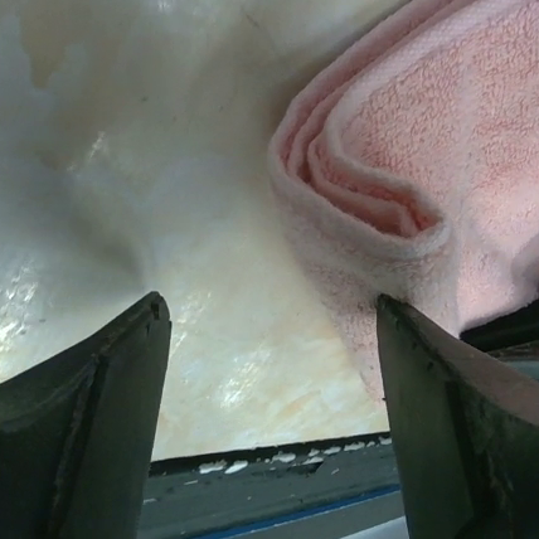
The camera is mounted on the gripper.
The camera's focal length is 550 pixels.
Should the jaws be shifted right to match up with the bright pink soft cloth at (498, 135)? yes
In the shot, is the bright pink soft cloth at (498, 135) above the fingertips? yes
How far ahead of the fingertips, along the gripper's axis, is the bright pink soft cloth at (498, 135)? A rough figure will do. approx. 5 centimetres
